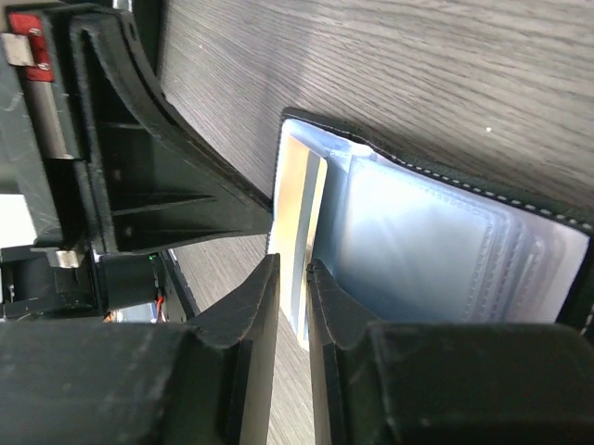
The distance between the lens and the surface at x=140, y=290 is 392 millimetres.
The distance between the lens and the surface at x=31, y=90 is 121 millimetres.
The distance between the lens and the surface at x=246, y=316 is 85 millimetres.
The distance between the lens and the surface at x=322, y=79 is 161 millimetres.
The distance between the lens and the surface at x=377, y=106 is 136 millimetres.
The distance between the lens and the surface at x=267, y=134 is 205 millimetres.
